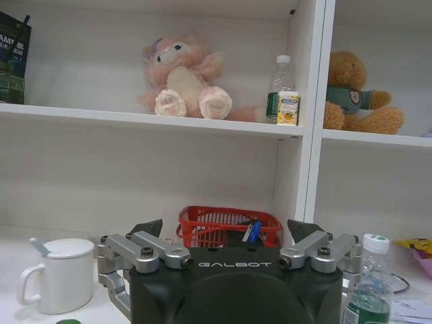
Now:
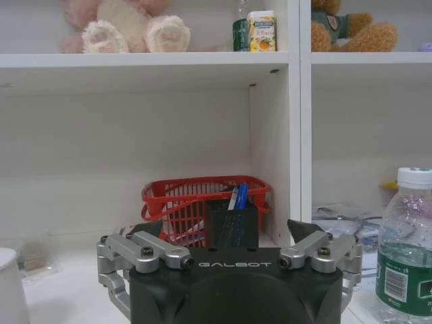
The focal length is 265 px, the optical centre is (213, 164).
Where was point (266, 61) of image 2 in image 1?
[285, 132]
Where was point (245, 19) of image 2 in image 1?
[277, 93]
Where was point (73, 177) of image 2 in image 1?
[129, 192]
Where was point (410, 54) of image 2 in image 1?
[409, 138]
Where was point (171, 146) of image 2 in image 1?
[208, 179]
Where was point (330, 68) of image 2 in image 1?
[340, 140]
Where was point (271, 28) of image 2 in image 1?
[295, 104]
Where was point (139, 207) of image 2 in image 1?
[175, 224]
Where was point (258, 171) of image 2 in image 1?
[276, 211]
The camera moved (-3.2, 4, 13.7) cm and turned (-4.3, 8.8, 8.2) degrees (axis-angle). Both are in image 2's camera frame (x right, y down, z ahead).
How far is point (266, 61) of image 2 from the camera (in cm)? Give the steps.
Match in image 1: (285, 132)
Lens distortion: small
Corrected for the turn = (285, 132) rotated by (4.3, -8.8, -8.2) degrees = (237, 106)
Shift in y = 106 − 61 = 45 px
Pixels from centre = 106 − 164 = -58 px
Depth = (focal length × move down − pixels from centre × move ahead) / shift = (265 × 4 − (-58) × 13.7) / 45 = (1060 − (-794.6)) / 45 = 1854.6 / 45 = 41.2 cm
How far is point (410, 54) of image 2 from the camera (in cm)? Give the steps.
Match in image 1: (409, 138)
Lens distortion: small
Corrected for the turn = (409, 138) rotated by (4.3, -8.8, -8.2) degrees = (348, 98)
Shift in x = 348 − 410 = -62 px
Pixels from centre = 348 − 213 = 135 px
Depth = (focal length × move right − pixels from centre × move ahead) / shift = (265 × (-3.2) − 135 × 13.7) / (-62) = (-848 − 1849.5) / (-62) = -2697.5 / (-62) = 43.5 cm
